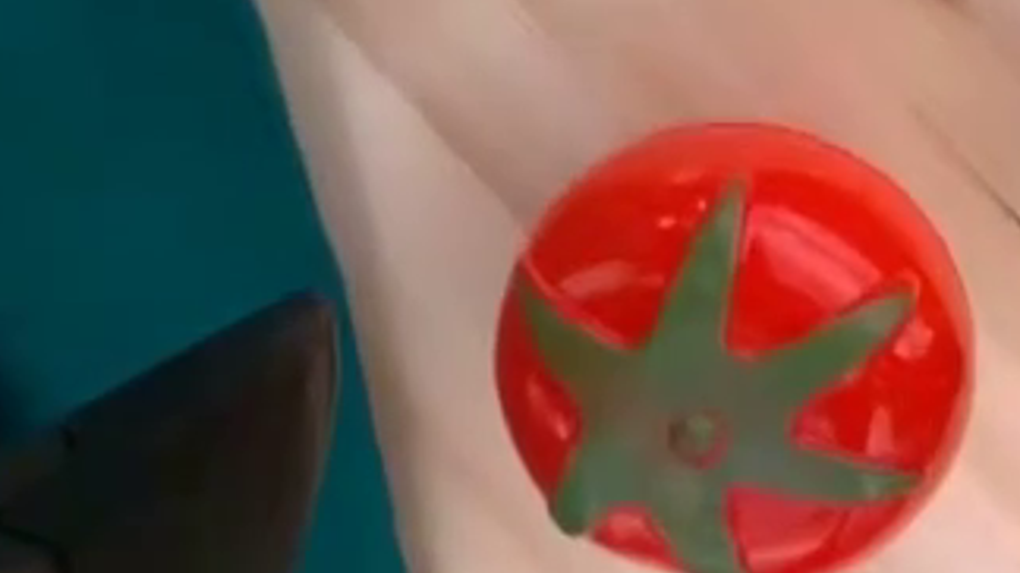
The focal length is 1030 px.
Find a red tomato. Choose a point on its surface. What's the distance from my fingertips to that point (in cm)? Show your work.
Where the fingertips would meet: pixel (698, 347), depth ≈ 10.9 cm
Red tomato: pixel (738, 316), depth ≈ 10.5 cm
Ahead = object depth − fingertip depth = 10.5 − 10.9 = -0.4 cm
Right of the fingertips ≈ 0.4 cm
Down from the fingertips ≈ -0.4 cm
Straight-line distance = √(ahead² + right² + down²) = √((-0.4)² + 0.4² + (-0.4)²) = 0.7 cm
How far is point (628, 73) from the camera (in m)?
0.150
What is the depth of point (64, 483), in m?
0.065
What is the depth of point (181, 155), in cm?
15.1
